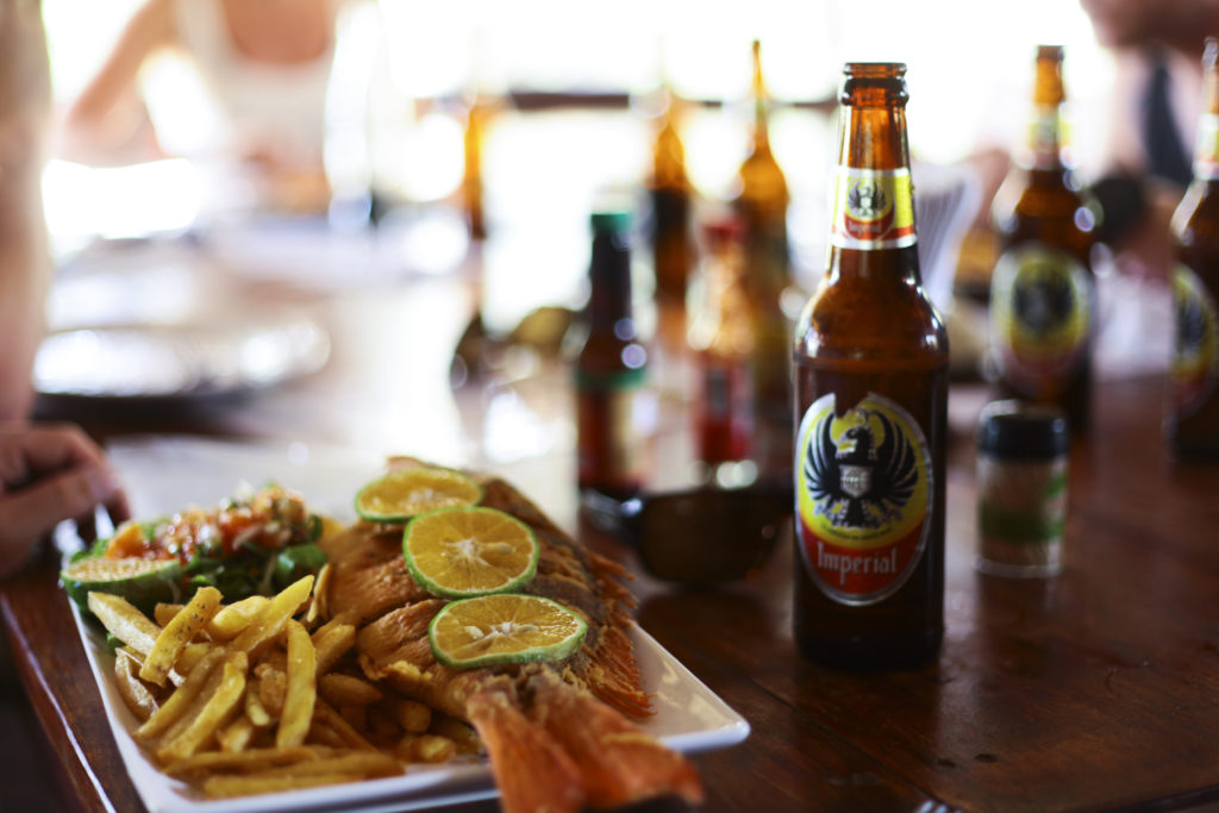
**The salt shaker — depth?
a. 15.0 in
b. 21.6 in
c. 31.1 in**
c.

**Of the lime slice at (x=504, y=630) and the blurred bottle in background at (x=768, y=263), which sits deeper in the scene?
a. the blurred bottle in background
b. the lime slice**
a.

**What's the distance from my viewpoint to the imperial beer bottle at (x=870, y=410)?
a. 15.2 in
b. 8.7 in
c. 26.6 in
d. 4.9 in**
c.

**Between the blurred bottle in background at (x=768, y=263) and the imperial beer bottle at (x=870, y=410), how far is it?
a. 8.5 in
b. 38.5 in
c. 81.9 in
d. 18.1 in**
d.

